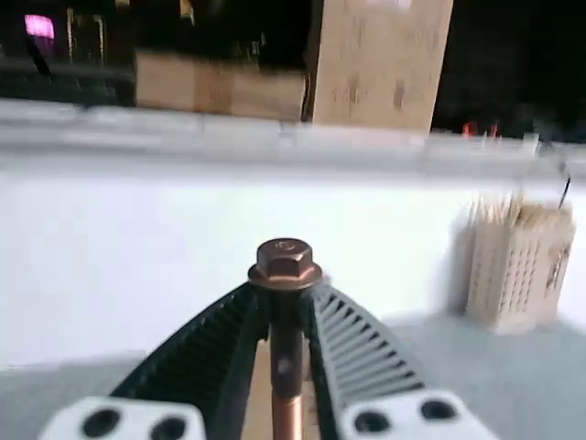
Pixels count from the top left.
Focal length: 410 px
Input: How much farther off is the surface at [206, 221] than the bolt at [286, 266]?
(A) 252 cm
(B) 41 cm
(C) 76 cm
(D) 138 cm
Output: (B)
Input: Which is farther out, the surface at [89, 97] or the surface at [227, 148]?
(A) the surface at [89, 97]
(B) the surface at [227, 148]
Output: (A)
Input: Give the depth of the surface at [486, 414] relative to the camera.
(A) 94 cm
(B) 418 cm
(C) 45 cm
(D) 199 cm
Output: (C)
Input: Give me the direct distance from the surface at [486, 414] to the bolt at [286, 266].
(A) 14 cm
(B) 44 cm
(C) 21 cm
(D) 30 cm
Output: (B)
Input: Please tell me the depth of the surface at [203, 262] as seen from the camera.
(A) 54 cm
(B) 28 cm
(C) 15 cm
Output: (A)
